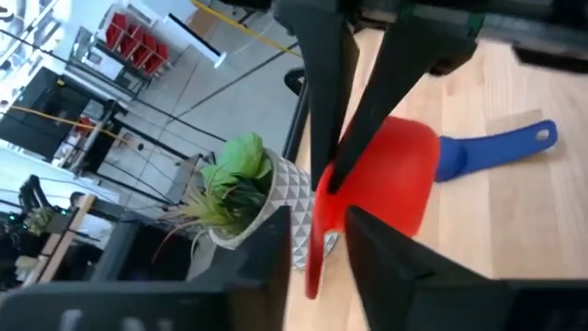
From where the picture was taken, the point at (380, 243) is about 7.4 centimeters away.
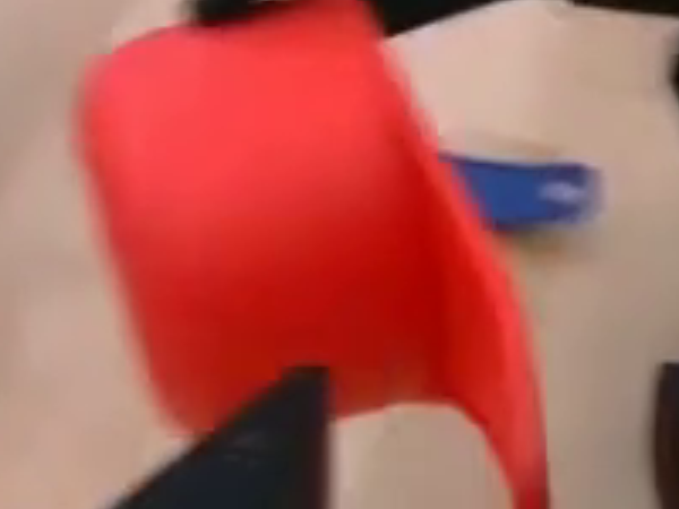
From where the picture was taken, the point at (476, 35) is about 47.3 centimeters away.
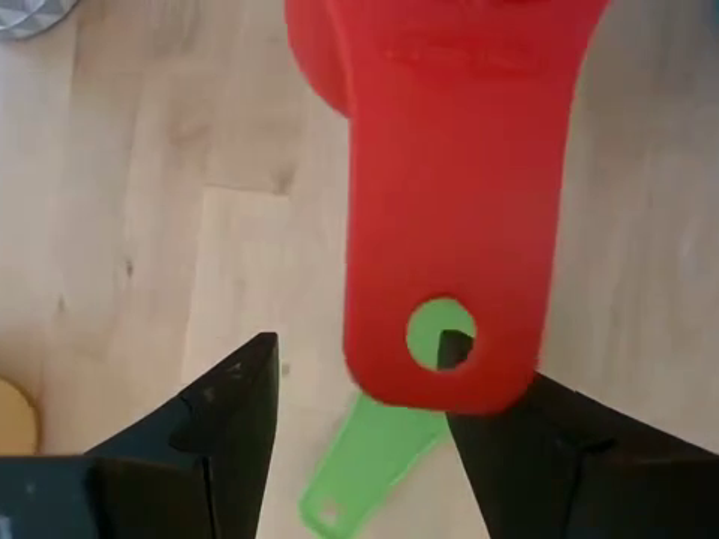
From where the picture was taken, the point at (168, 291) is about 24.0 centimeters away.
